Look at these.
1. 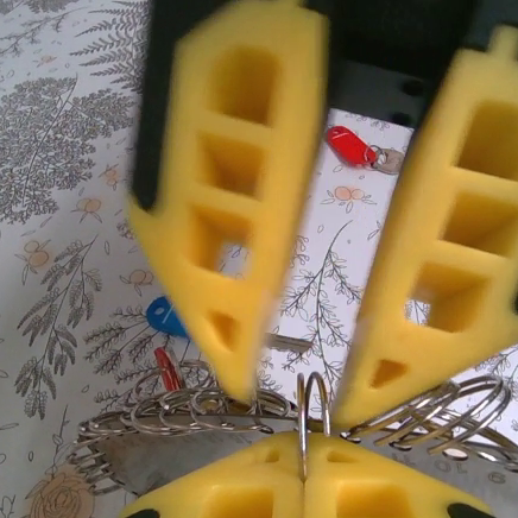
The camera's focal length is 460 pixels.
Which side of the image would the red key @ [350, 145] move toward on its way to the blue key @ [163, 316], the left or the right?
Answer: left
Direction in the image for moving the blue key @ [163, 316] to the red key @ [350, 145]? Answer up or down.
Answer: up
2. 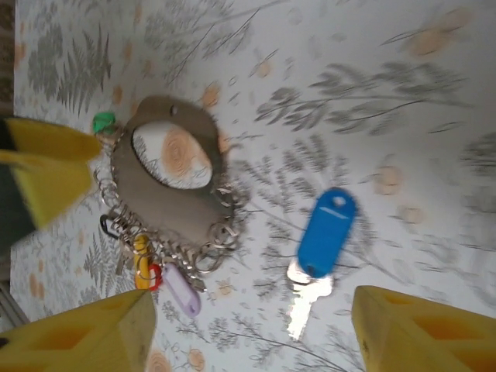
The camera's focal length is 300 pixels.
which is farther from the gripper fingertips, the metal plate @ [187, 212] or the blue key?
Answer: the metal plate
